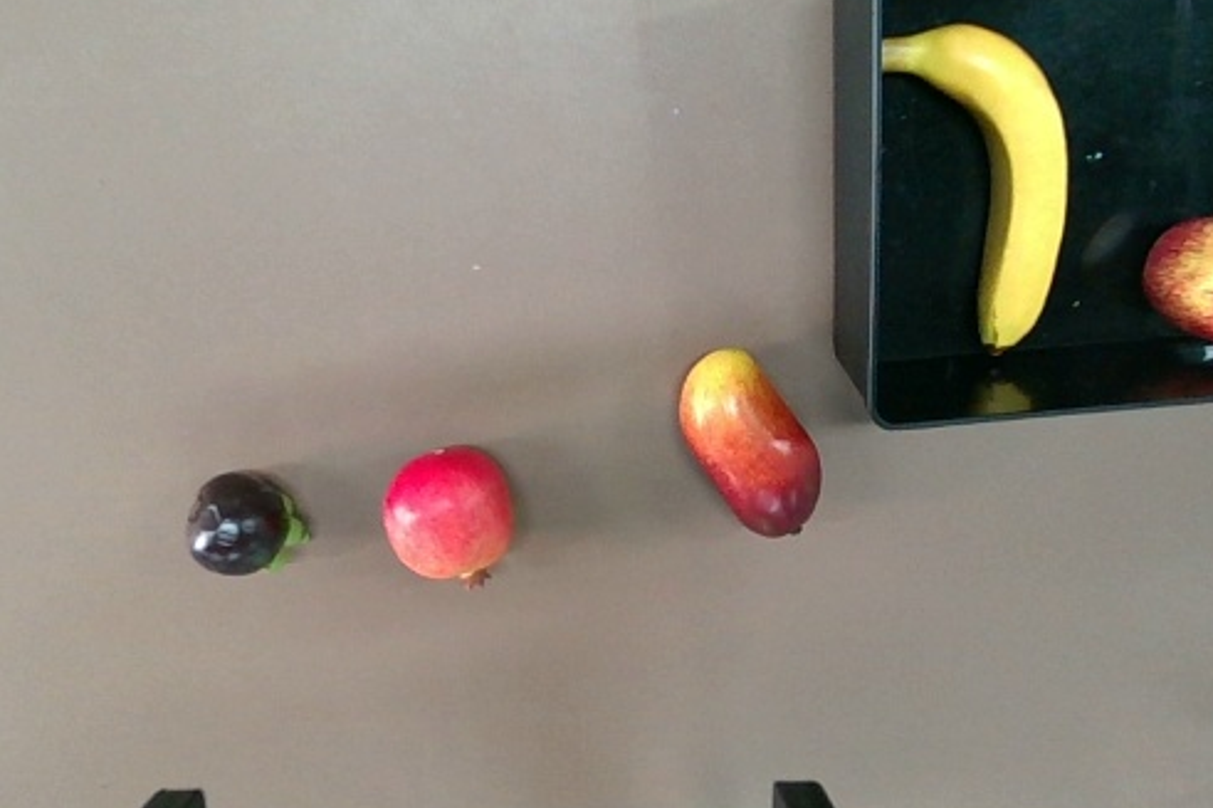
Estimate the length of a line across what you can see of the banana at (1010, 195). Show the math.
True size ≈ 16.1 cm
Opposite edges: (948, 25), (1047, 296)
Apparent size = √((1047 - 948)² + (296 - 25)²) = 289 px
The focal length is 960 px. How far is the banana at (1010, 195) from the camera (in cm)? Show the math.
Depth = focal length · true size / apparent size = 960 · 16.1 / 289 = 53.5 cm
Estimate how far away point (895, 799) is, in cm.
70.1
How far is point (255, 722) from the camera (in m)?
0.68
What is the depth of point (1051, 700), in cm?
67.3
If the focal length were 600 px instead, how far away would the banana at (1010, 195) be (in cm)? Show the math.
Depth = focal length · true size / apparent size = 600 · 16.1 / 289 = 33.4 cm
